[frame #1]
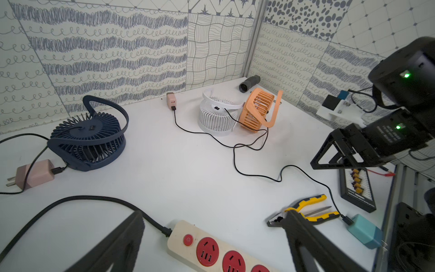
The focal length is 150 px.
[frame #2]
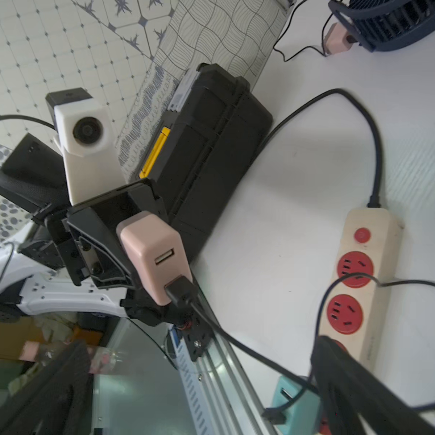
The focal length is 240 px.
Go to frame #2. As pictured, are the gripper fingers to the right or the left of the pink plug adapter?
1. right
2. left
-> 1
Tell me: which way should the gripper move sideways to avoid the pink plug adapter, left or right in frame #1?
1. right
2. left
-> 1
